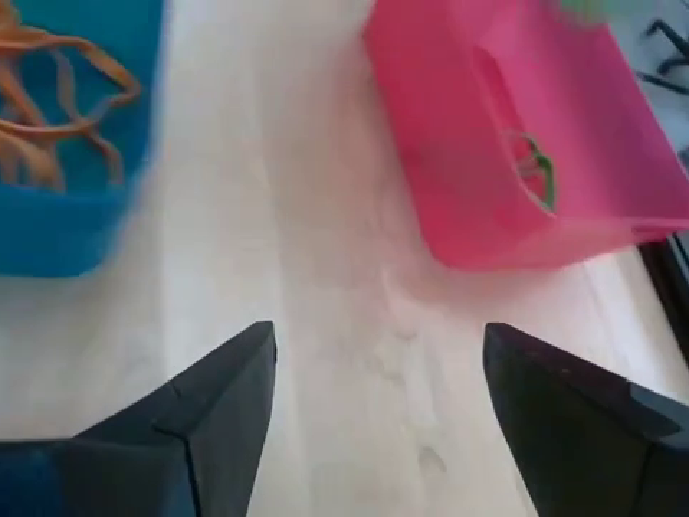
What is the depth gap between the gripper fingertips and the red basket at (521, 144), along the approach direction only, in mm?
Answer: 210 mm
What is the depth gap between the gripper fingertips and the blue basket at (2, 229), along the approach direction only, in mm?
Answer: 13 mm
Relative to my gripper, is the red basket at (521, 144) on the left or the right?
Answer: Right
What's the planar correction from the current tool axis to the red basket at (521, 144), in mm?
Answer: Right: 108 mm, then up: 22 mm
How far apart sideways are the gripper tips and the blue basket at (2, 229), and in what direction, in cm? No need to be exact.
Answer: Left: 9 cm
